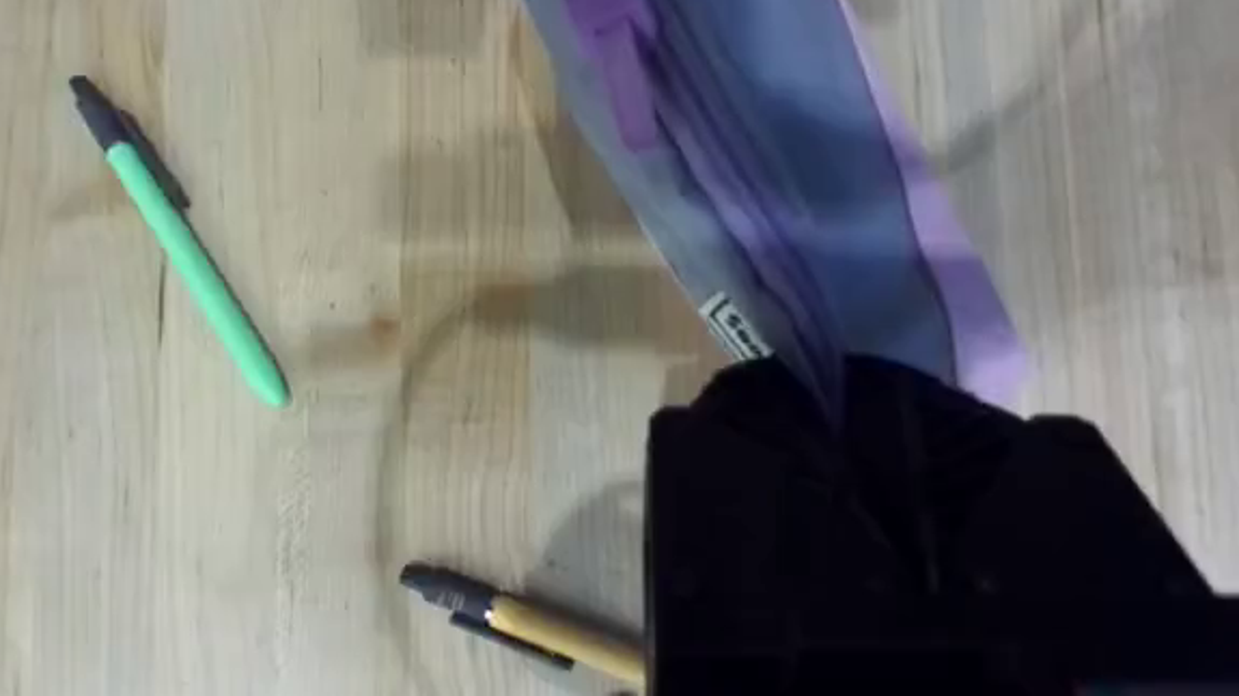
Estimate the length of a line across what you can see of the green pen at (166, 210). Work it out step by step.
True size ≈ 14.6 cm
Opposite edges: (81, 76), (287, 402)
Size in pixels = √((287 − 81)² + (402 − 76)²) = 386 px
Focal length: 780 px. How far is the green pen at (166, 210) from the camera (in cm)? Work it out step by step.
Distance = focal length × true size / size in pixels = 780 × 14.6 / 386 = 29.5 cm
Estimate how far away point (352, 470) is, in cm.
27.4
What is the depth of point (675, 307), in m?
0.27
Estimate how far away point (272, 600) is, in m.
0.27
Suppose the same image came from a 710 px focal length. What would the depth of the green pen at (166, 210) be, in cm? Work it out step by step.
Distance = focal length × true size / size in pixels = 710 × 14.6 / 386 = 26.9 cm
